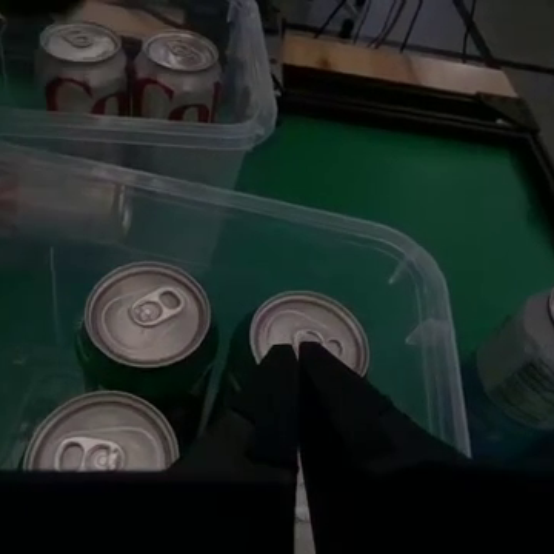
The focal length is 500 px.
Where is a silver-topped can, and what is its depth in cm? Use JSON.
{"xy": [177, 62], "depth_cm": 32.8}
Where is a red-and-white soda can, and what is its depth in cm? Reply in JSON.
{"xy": [82, 74], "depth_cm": 32.1}
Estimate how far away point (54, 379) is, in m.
0.32
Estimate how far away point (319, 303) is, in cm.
23.5
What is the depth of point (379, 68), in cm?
61.6
